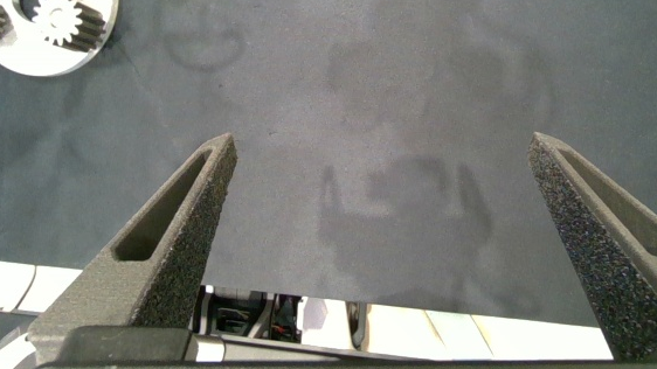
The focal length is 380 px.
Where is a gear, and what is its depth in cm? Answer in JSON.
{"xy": [69, 21], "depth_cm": 29.1}
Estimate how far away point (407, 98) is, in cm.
29.4
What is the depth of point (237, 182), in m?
0.312
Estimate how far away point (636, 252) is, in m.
0.075
